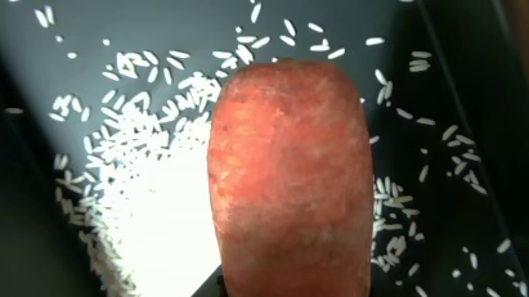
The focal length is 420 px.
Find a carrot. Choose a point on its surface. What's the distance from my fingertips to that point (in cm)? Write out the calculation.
Where the fingertips would meet: at (290, 285), depth: about 9.5 cm
Carrot: at (288, 149), depth: about 6.5 cm
Forward = object depth - fingertip depth = 6.5 - 9.5 = -3.0 cm
Right of the fingertips: about 0.0 cm
Down from the fingertips: about -3.2 cm
Distance = sqrt(forward^2 + right^2 + down^2) = sqrt((-3.0)^2 + 0.0^2 + (-3.2)^2) = 4.4 cm
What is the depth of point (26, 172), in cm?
17.2
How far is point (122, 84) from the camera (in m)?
0.163
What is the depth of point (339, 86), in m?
0.071
